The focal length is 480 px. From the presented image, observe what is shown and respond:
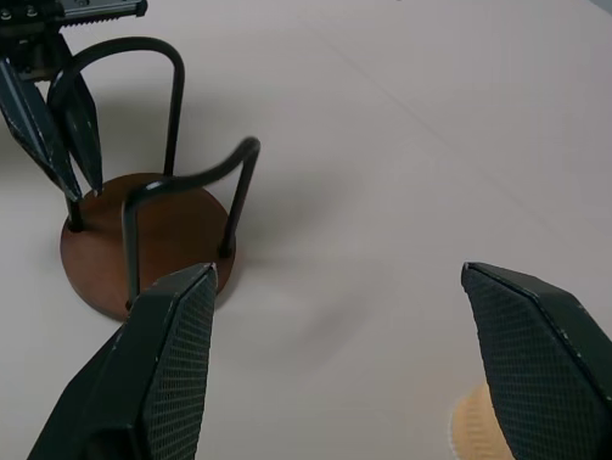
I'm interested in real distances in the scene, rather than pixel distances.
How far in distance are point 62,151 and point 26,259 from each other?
4.36 inches

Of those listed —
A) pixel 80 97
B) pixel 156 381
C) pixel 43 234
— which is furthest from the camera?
pixel 43 234

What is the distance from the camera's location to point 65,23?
0.214 metres

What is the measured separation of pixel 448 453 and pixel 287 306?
12.3cm

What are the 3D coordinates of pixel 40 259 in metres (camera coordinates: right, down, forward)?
(-0.156, 0.018, 0.277)

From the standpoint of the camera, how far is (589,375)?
0.215ft

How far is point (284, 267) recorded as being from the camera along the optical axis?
12.07 inches

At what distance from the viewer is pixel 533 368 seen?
7.7 centimetres

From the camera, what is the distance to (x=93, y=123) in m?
0.212

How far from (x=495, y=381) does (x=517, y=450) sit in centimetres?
1.2

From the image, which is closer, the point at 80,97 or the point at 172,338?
the point at 172,338

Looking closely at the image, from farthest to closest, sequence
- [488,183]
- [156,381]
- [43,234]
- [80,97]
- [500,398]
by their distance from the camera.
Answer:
1. [488,183]
2. [43,234]
3. [80,97]
4. [500,398]
5. [156,381]

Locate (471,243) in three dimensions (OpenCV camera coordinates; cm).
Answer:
(12.3, 1.0, 36.1)

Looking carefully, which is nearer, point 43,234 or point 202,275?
point 202,275

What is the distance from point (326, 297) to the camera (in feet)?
0.995

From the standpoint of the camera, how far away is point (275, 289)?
29.8cm

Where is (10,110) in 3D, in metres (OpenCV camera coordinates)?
(-0.122, -0.050, 0.192)

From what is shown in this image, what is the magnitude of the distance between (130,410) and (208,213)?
0.249 m

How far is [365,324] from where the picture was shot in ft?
0.988

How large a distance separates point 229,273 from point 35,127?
0.136 m

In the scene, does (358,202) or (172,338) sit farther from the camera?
(358,202)

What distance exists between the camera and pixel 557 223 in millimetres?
392
